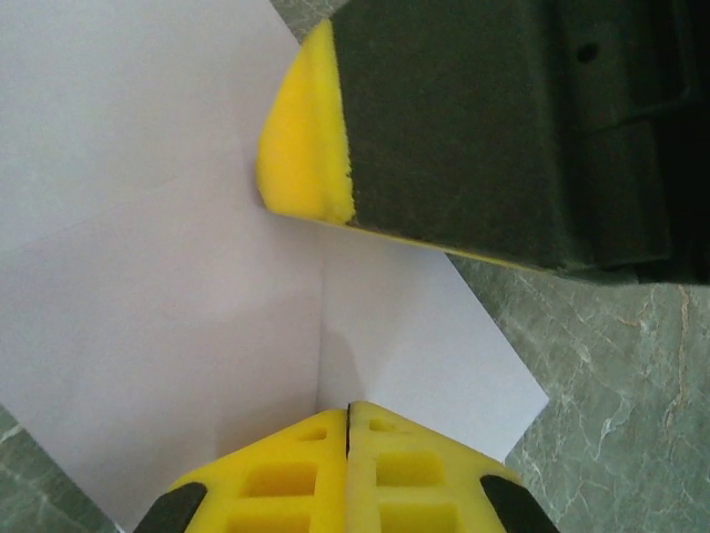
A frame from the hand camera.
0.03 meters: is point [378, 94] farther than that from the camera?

Yep

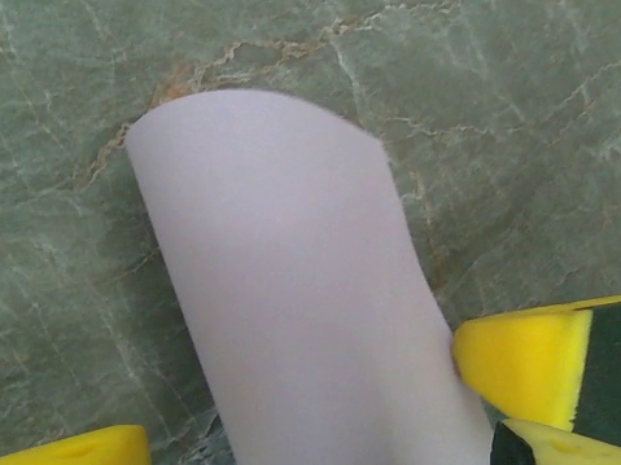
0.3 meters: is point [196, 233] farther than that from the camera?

Nope

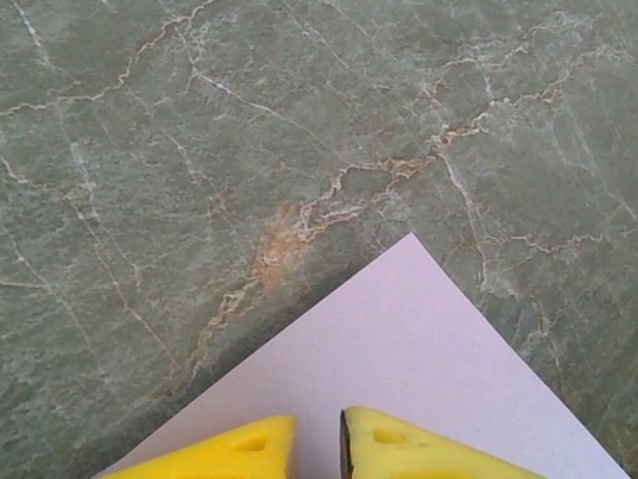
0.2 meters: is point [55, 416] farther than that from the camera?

Nope

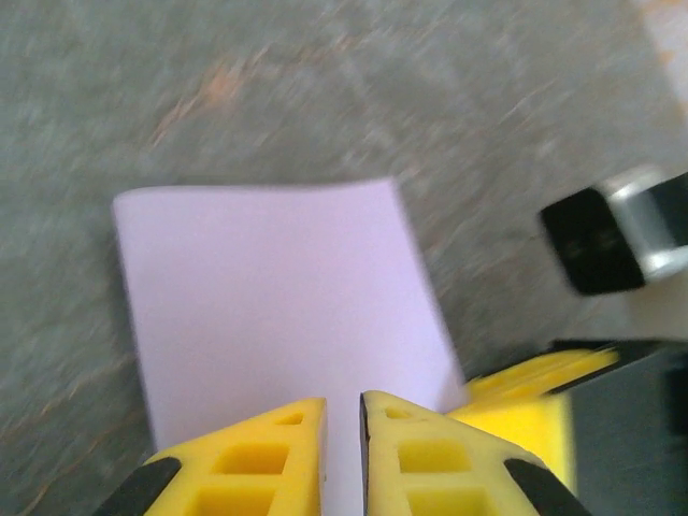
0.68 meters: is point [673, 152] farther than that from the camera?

Nope

